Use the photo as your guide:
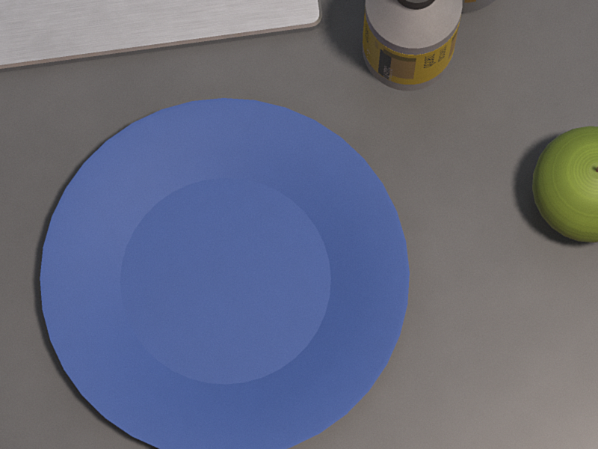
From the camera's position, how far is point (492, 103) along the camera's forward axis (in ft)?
5.09

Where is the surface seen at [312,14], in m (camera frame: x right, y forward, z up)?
(0.010, 1.556, 0.145)

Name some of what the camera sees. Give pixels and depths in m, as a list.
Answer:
- plate (224, 277): 1.521 m

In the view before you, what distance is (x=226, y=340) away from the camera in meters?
1.51

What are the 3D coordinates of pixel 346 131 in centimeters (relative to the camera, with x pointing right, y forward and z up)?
(3.3, 154.9, 6.4)

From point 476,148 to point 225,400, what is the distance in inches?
9.65

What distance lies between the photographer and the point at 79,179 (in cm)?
152.3

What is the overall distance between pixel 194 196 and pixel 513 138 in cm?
22.3

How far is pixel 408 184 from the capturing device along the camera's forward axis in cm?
154.0

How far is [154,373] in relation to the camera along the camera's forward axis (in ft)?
4.93

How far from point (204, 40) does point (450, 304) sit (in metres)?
0.25

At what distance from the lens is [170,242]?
1.53 m

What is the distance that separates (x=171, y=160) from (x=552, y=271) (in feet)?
0.89

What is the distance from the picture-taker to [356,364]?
4.909 feet

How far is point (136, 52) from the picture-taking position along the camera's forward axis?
5.110 feet
